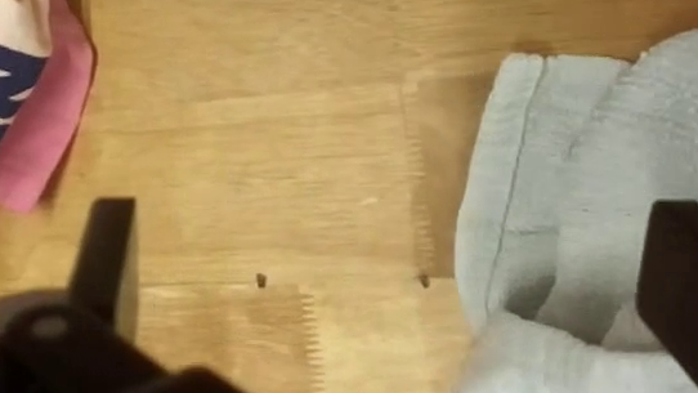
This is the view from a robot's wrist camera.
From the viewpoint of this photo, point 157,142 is 388 mm away.
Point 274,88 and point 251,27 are 26 mm apart.
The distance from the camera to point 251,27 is 372 mm.
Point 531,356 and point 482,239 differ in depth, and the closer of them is point 531,356.
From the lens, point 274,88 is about 375 mm away.
